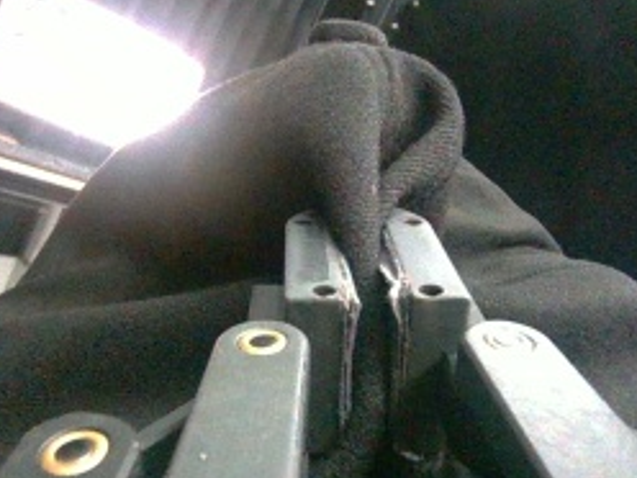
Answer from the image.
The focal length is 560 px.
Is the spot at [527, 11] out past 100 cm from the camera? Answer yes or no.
yes
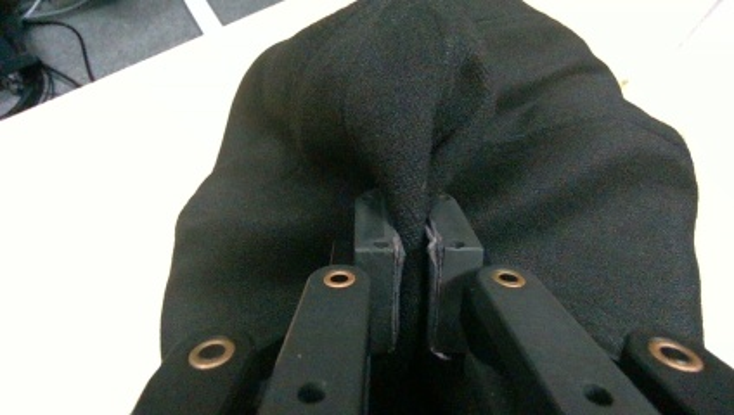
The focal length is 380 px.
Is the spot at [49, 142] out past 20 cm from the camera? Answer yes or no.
yes
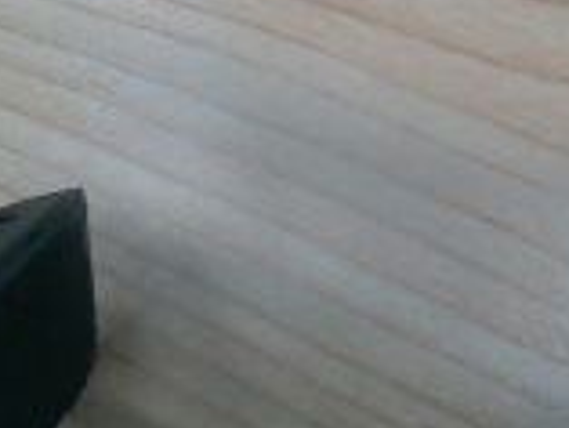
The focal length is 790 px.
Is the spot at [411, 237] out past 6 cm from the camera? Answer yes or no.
yes
